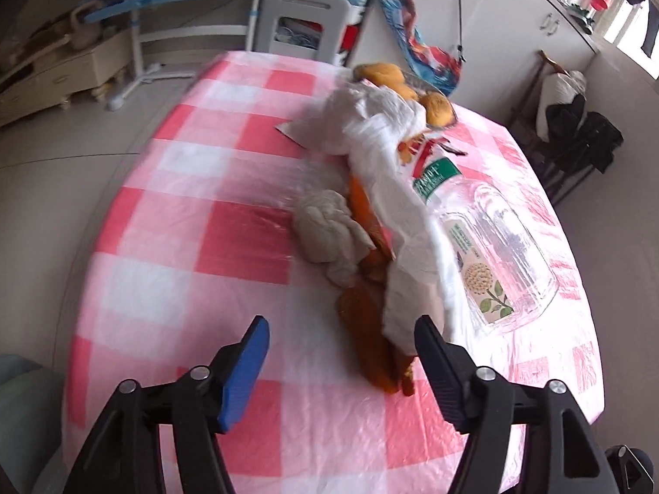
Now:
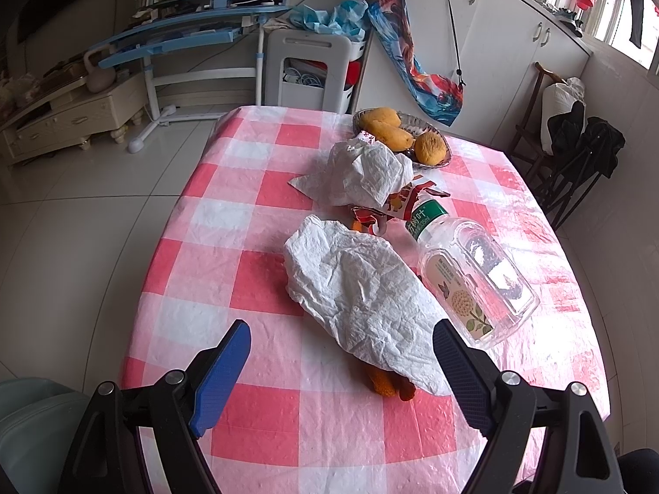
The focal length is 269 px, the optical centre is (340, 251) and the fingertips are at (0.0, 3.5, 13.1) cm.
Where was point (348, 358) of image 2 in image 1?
[342, 340]
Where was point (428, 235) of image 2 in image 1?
[441, 196]
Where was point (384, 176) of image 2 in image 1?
[393, 122]
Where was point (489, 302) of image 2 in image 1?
[512, 280]
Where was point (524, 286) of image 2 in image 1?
[545, 265]
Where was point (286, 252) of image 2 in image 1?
[268, 204]
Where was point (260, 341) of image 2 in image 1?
[231, 315]
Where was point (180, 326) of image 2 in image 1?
[133, 295]
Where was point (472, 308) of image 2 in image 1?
[490, 286]
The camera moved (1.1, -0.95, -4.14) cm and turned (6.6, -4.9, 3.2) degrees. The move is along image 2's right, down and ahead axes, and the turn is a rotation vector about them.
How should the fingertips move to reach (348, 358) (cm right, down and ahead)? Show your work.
In image 1: (342, 340)
Lens distortion: small
Without the rotation = (342, 340) rotated by (-6.6, 4.9, -3.2) degrees = (372, 376)
Shift in x = 372 - 348 = 24 px
Pixels from centre = 372 - 340 = 32 px
Depth = (focal length × move right - pixels from centre × move ahead) / shift = (269 × 1.1 - 32 × (-4.14)) / 24 = (295.9 - (-132.48)) / 24 = 428.38 / 24 = 17.8 cm
Right of the camera ≈ 0.6 cm
Down from the camera ≈ 7.5 cm
From the fingertips = (right, down, depth) - fingertips = (0.6, 7.5, 17.8) - (0.0, 3.5, 13.1) = (0.6, 4.0, 4.7) cm
Is that point where the fingertips would close? no
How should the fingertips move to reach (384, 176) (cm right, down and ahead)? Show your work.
In image 1: (393, 122)
Lens distortion: too large to triangulate
Depth ≈ 22.3 cm
Right of the camera ≈ 3.8 cm
Down from the camera ≈ -6.5 cm
From the fingertips = (right, down, depth) - fingertips = (3.8, -6.5, 22.3) - (0.0, 3.5, 13.1) = (3.8, -10.0, 9.2) cm
Is that point where the fingertips would close? no
